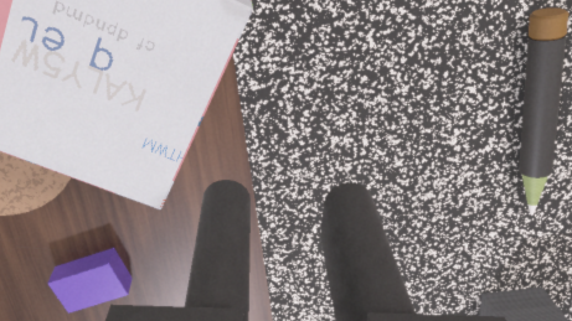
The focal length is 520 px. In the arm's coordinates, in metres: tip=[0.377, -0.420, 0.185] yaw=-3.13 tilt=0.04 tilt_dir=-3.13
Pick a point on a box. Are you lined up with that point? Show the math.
Box: pixel (65, 29)
Spot straight below the gripper: (261, 74)
Gap right in the picture ≈ -0.061 m
Gap up in the picture ≈ 0.042 m
Picture right, in the arm's axes = (cos(yaw), sin(yaw)) = (cos(-3.13), sin(-3.13)) = (-1.000, -0.012)
Picture up, in the arm's axes = (-sin(yaw), cos(yaw)) = (0.012, -1.000)
Move = gap right × picture right + gap up × picture up = -0.061 × (-1.000, -0.012) + 0.042 × (0.012, -1.000) = (0.062, -0.041) m
Goal = tip + move = (0.377, -0.420) + (0.062, -0.041) = (0.439, -0.461) m
Distance to move = √(0.062² + (-0.041)²) = 0.074 m
Lined up (within 0.02 m)? 0.074 ≥ 0.02, so no
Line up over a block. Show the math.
Block: pixel (91, 280)
Spot straight below the gripper: (261, 74)
Gap right in the picture ≈ -0.089 m
Gap up in the picture ≈ -0.111 m
Picture right, in the arm's axes = (cos(yaw), sin(yaw)) = (cos(-3.13), sin(-3.13)) = (-1.000, -0.012)
Picture up, in the arm's axes = (-sin(yaw), cos(yaw)) = (0.012, -1.000)
Move = gap right × picture right + gap up × picture up = -0.089 × (-1.000, -0.012) + (-0.111) × (0.012, -1.000) = (0.088, 0.112) m
Goal = tip + move = (0.377, -0.420) + (0.088, 0.112) = (0.465, -0.308) m
Distance to move = √(0.088² + 0.112²) = 0.142 m
Lined up before the move (within 0.02 m)? 0.142 ≥ 0.02, so no
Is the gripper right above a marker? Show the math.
Marker: pixel (541, 98)
Spot straight below the gripper: (261, 74)
Gap right in the picture ≈ 0.125 m
Gap up in the picture ≈ -0.005 m
Picture right, in the arm's axes = (cos(yaw), sin(yaw)) = (cos(-3.13), sin(-3.13)) = (-1.000, -0.012)
Picture up, in the arm's axes = (-sin(yaw), cos(yaw)) = (0.012, -1.000)
Move = gap right × picture right + gap up × picture up = 0.125 × (-1.000, -0.012) + (-0.005) × (0.012, -1.000) = (-0.125, 0.004) m
Goal = tip + move = (0.377, -0.420) + (-0.125, 0.004) = (0.252, -0.416) m
Distance to move = √((-0.125)² + 0.004²) = 0.125 m
Lined up (within 0.02 m)? 0.125 ≥ 0.02, so no
